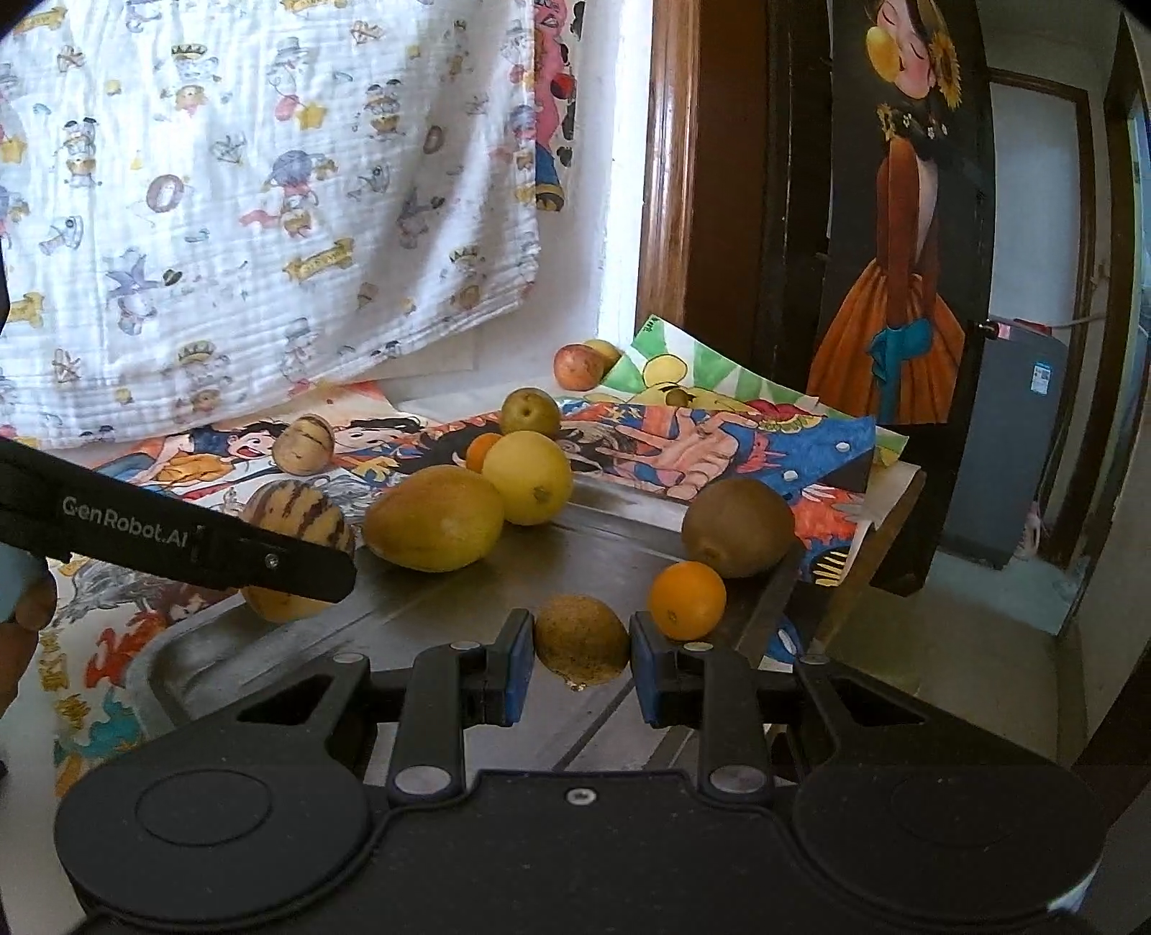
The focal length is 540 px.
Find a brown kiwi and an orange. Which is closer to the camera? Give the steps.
Brown kiwi: pixel (737, 527), depth: about 25.3 cm
Orange: pixel (689, 595), depth: about 21.5 cm
Comparison: 21.5 < 25.3
Closer: orange
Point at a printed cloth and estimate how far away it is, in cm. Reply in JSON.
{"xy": [249, 203], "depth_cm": 35.3}
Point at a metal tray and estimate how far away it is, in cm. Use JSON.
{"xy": [613, 537], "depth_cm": 31.1}
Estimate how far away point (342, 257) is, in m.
0.438
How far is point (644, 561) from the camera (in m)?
0.287
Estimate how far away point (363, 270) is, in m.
0.460
